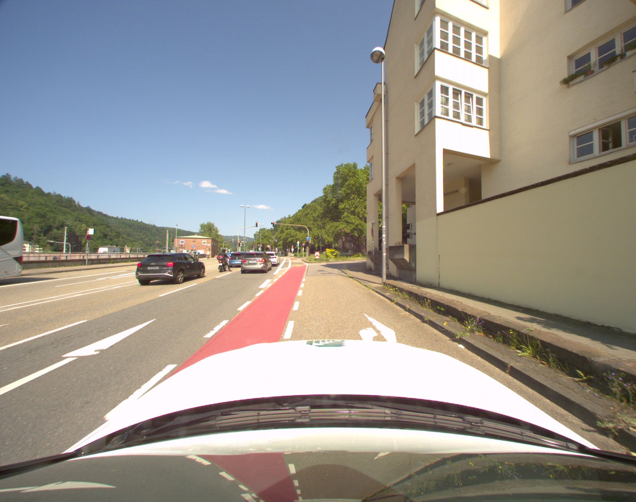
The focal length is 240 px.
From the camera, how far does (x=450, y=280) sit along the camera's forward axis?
8313mm

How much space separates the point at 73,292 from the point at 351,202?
39786mm

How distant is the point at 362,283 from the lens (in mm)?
10960

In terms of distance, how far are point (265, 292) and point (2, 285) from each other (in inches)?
574

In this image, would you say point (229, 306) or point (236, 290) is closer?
point (229, 306)

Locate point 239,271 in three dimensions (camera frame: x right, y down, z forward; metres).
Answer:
(-6.37, 1.68, 18.22)

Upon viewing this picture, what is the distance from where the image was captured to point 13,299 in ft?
26.7

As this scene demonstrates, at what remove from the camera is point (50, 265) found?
20499mm

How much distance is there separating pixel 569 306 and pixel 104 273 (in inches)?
1034

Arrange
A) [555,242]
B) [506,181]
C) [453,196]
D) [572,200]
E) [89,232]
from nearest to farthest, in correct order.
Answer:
1. [572,200]
2. [555,242]
3. [506,181]
4. [453,196]
5. [89,232]

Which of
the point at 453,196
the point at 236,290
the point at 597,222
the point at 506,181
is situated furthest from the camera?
the point at 453,196

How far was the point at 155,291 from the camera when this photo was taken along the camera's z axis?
9.40 metres

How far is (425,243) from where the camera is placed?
9858 millimetres

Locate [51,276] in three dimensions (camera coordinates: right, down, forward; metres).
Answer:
(-18.67, 1.80, 16.39)

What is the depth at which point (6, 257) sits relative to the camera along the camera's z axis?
12182 millimetres

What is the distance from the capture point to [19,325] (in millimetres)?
5152

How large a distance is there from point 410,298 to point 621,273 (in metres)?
3.95

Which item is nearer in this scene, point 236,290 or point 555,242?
point 555,242

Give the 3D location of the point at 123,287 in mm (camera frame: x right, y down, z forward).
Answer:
(-8781, 1662, 10500)

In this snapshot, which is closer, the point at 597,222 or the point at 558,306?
the point at 597,222

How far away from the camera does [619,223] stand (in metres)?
4.05

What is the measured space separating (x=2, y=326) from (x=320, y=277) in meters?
10.8

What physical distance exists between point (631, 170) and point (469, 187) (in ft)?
39.4
